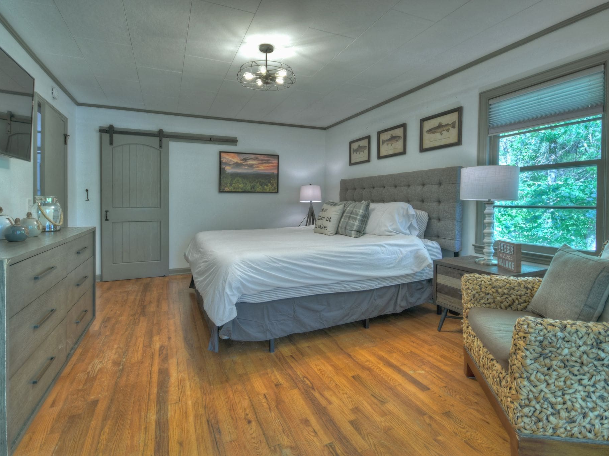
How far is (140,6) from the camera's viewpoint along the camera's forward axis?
2075mm

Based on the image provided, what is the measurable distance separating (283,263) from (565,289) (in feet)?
5.14

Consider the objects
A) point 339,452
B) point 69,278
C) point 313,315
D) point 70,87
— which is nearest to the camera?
point 339,452

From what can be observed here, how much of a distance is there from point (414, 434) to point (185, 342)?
5.66 feet

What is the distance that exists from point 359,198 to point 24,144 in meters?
3.60

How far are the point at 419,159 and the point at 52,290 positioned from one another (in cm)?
358

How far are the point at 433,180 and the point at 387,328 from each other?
164cm

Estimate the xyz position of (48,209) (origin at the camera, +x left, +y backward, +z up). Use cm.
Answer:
(182, -218, 13)

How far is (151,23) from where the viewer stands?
2.27 m

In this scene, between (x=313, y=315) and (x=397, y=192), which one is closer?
(x=313, y=315)

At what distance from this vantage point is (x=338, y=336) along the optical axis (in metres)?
2.60

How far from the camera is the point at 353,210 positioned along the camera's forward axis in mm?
3413

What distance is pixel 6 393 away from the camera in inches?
46.8

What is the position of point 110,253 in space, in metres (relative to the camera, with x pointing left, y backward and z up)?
(2.72, -4.32, -0.35)

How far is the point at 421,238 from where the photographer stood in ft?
11.0

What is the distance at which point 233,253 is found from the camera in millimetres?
2240

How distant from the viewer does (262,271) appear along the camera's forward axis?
217 centimetres

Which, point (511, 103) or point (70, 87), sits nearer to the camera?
point (511, 103)

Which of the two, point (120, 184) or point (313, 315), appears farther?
point (120, 184)

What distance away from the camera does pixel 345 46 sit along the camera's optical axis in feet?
8.63

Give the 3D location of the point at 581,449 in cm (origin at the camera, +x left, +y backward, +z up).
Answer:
(-105, -121, -84)

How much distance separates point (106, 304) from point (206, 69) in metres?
2.66

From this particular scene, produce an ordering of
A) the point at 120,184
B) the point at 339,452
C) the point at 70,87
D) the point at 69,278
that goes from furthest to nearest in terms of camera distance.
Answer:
the point at 120,184 → the point at 70,87 → the point at 69,278 → the point at 339,452
